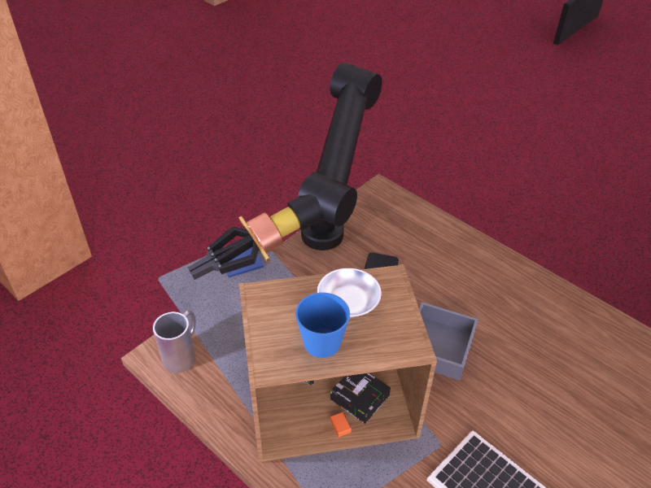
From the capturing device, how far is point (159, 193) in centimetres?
288.0

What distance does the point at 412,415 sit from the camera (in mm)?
1228

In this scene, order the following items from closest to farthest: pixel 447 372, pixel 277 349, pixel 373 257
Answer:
pixel 277 349, pixel 447 372, pixel 373 257

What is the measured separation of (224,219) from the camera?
9.098 ft

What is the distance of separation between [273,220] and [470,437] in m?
0.529

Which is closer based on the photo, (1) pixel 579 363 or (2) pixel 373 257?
(1) pixel 579 363

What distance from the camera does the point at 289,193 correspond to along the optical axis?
9.484 feet

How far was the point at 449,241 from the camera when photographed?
1.584 metres

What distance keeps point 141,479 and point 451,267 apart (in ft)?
3.728

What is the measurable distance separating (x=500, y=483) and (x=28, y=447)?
4.961ft

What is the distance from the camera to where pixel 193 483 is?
6.458 feet

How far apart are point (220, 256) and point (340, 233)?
1.419 feet

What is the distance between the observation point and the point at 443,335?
1385 millimetres

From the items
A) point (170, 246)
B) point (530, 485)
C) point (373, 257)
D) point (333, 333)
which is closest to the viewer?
point (333, 333)

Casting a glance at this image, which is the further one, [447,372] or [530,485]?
[447,372]

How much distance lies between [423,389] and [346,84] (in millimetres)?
640

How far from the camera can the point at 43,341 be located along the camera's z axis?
232.4 centimetres

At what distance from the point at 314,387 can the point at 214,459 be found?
2.897 ft

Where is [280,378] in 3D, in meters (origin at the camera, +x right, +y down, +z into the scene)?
(-0.069, 0.205, 1.025)

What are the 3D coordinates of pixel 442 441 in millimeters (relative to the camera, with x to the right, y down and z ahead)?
(212, 358, 1220)

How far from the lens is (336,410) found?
1252mm

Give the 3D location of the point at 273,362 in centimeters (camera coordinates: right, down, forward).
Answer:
(-8.0, 18.4, 104.6)

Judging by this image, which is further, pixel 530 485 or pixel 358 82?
pixel 358 82
